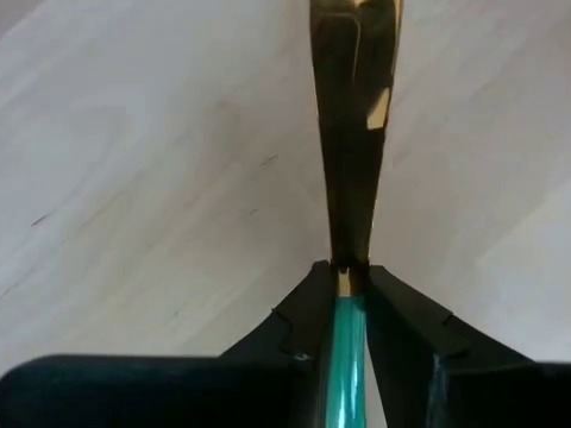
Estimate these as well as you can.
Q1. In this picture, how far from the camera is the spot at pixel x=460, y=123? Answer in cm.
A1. Somewhere near 12.3 cm.

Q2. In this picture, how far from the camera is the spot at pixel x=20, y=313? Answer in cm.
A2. Somewhere near 11.5 cm.

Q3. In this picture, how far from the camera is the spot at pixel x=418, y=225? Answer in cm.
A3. Somewhere near 12.8 cm.

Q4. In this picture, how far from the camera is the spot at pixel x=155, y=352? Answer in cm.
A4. Somewhere near 12.4 cm.

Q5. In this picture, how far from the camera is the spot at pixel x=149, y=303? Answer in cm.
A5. Somewhere near 12.1 cm.

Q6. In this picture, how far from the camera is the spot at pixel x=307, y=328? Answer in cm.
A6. Somewhere near 6.7 cm.

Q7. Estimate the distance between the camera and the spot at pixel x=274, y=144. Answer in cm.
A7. 11.5 cm or so.

